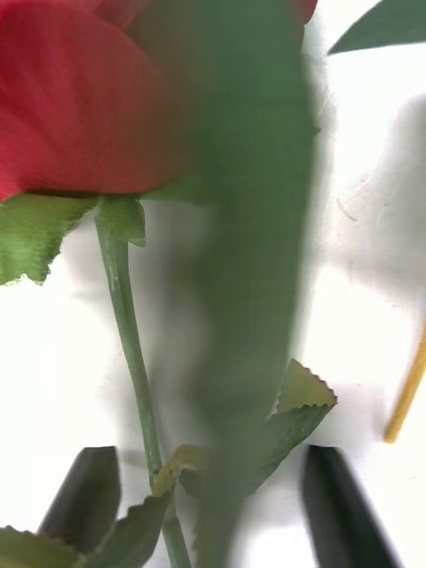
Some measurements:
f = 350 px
Operator: What's the camera depth reading for the point at column 295, row 278? I need it in metres. Tell me briefly.
Robot: I'd estimate 0.10 meters.
Operator: i need the depth for the point at column 308, row 324
I need it in metres. Tell me briefly.
Robot: Estimated at 0.10 meters.
Operator: What's the distance from my viewpoint to the point at column 288, row 339? I need it in metres. Tell me briefly.
Robot: Around 0.10 meters.
